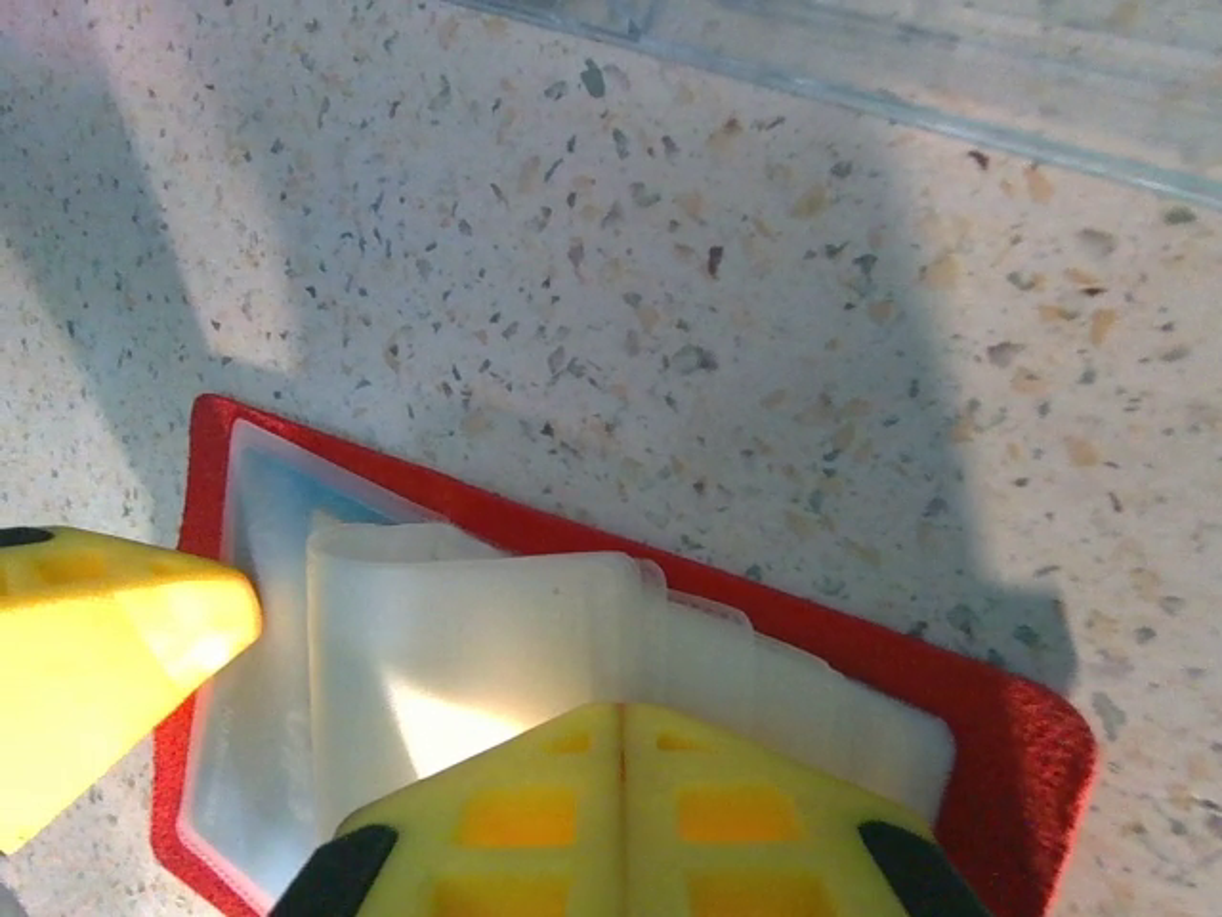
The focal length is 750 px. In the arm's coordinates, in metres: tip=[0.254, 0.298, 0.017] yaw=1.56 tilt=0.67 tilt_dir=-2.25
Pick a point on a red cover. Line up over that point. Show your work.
Red cover: at (1024, 746)
Going straight down, the gripper lands at: (655, 722)
Gap right in the picture ≈ 0.044 m
Gap up in the picture ≈ 0.006 m (as if seen from straight overhead; perspective puts the point's pixel below the landing spot)
Picture right, in the arm's axes = (cos(yaw), sin(yaw)) = (cos(1.56), sin(1.56)) = (0.011, 1.000)
Picture up, in the arm's axes = (-sin(yaw), cos(yaw)) = (-1.000, 0.011)
Move = gap right · picture right + gap up · picture up = 0.044 · (0.011, 1.000) + 0.006 · (-1.000, 0.011) = (-0.006, 0.044) m
Target = tip + move = (0.254, 0.298) + (-0.006, 0.044) = (0.248, 0.342) m
Length of the move = √((-0.006)² + 0.044²) = 0.044 m
Lined up to begin with (within 0.02 m)? 0.044 ≥ 0.02, so no
